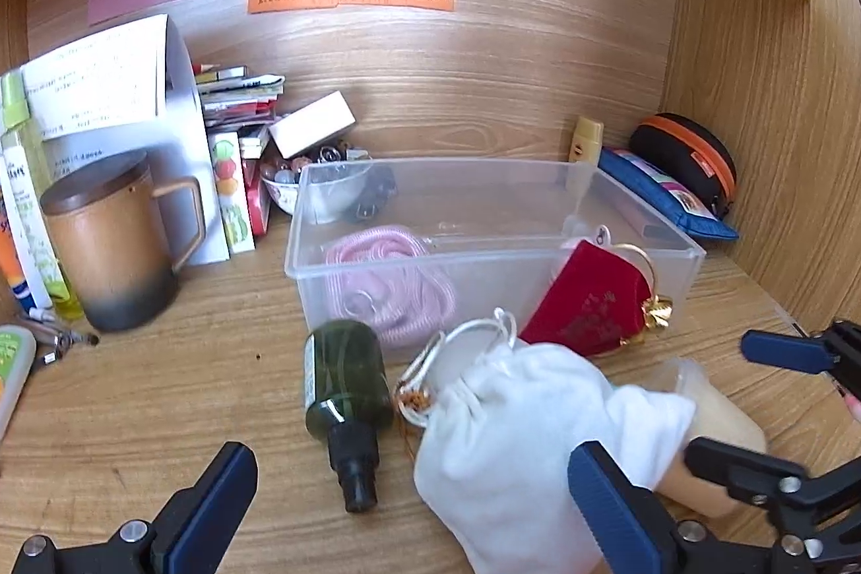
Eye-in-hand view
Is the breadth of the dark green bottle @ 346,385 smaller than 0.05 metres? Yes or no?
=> yes
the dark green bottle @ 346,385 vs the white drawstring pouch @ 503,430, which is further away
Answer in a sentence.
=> Comparing the white drawstring pouch @ 503,430 and the dark green bottle @ 346,385, the more distant object is the dark green bottle.
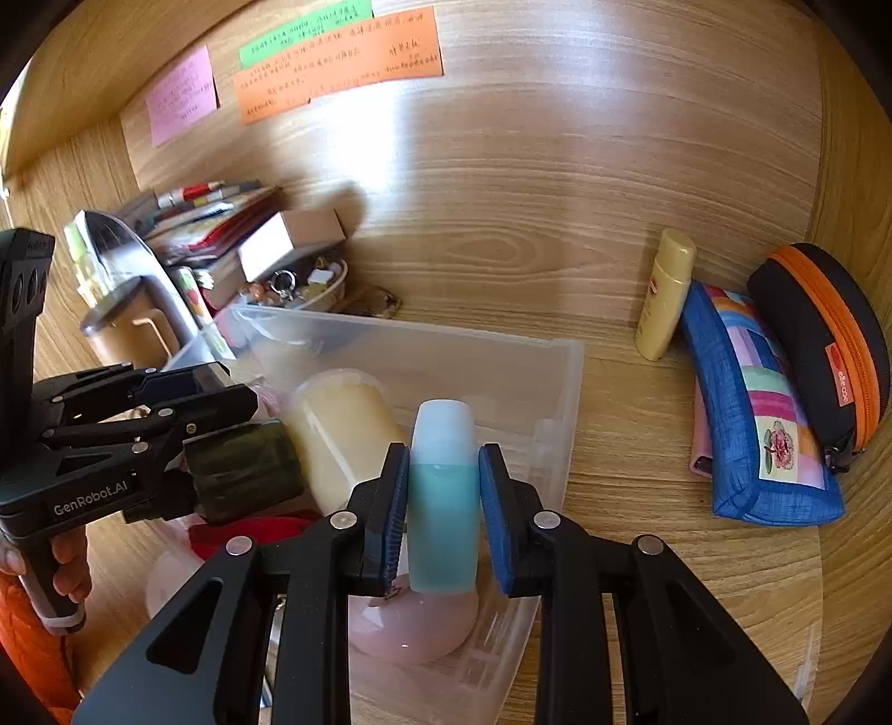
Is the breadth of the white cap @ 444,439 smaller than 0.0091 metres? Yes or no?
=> no
